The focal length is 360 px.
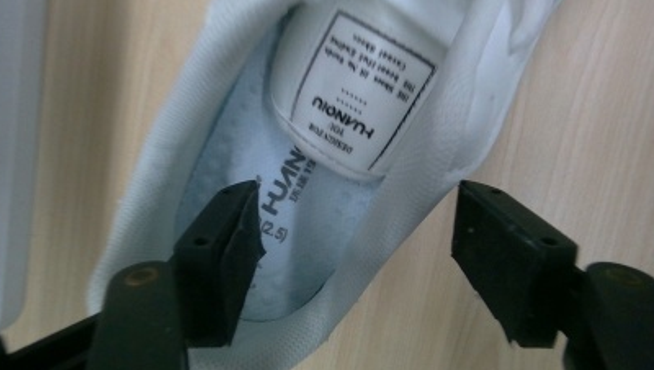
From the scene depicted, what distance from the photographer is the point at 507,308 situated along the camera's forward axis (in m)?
0.078

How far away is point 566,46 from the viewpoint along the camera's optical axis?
165 mm

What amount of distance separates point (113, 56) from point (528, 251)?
19.7cm

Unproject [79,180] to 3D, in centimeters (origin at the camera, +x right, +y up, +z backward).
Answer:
(-13.1, 0.2, -18.5)

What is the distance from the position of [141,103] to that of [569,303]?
190mm

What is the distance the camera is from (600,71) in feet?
0.542

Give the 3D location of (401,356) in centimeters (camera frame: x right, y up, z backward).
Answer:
(4.0, -9.1, -19.0)

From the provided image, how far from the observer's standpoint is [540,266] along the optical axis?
6.9cm

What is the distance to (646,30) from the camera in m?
0.162

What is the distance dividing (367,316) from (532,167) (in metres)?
0.111

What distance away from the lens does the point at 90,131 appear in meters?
0.181

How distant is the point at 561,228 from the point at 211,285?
175 millimetres

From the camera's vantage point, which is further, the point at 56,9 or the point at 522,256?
the point at 56,9

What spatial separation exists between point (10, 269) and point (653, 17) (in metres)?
0.337

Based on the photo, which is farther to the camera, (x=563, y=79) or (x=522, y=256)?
(x=563, y=79)

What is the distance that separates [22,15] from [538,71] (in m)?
0.250

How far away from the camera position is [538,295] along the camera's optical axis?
7.1cm

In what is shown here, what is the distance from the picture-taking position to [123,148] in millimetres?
181

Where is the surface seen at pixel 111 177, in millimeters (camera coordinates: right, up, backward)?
(-113, 4, -184)

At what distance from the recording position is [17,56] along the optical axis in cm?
17.2
